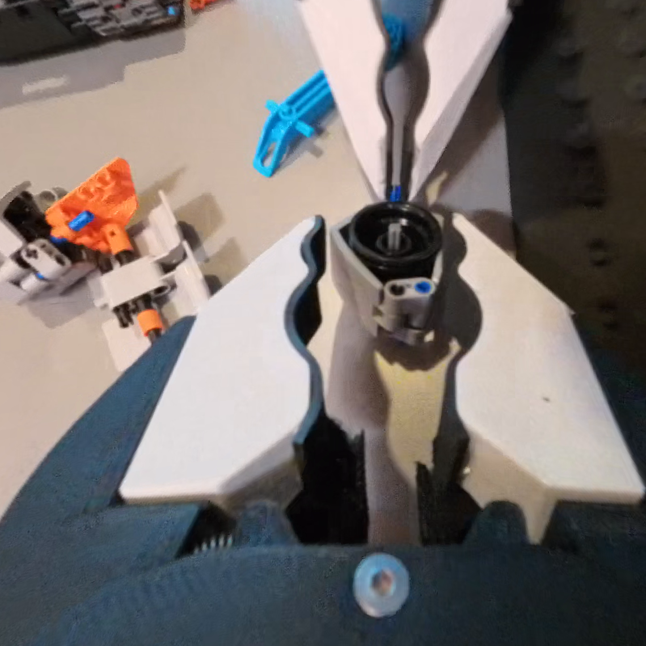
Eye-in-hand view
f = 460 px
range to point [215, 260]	203 mm
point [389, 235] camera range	143 mm
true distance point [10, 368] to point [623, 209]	249 mm
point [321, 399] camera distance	81 mm
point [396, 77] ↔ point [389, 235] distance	105 mm
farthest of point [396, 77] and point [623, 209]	Point [396, 77]
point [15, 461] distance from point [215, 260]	107 mm
